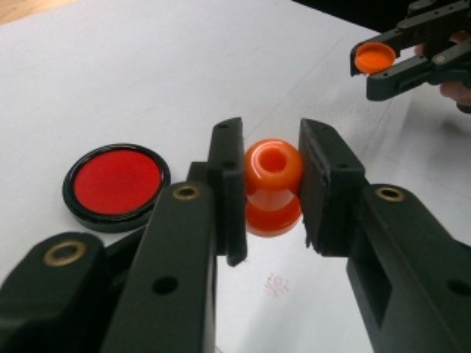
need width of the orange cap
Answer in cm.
Around 2.8 cm
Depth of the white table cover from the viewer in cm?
Around 28.3 cm
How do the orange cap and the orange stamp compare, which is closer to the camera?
The orange stamp
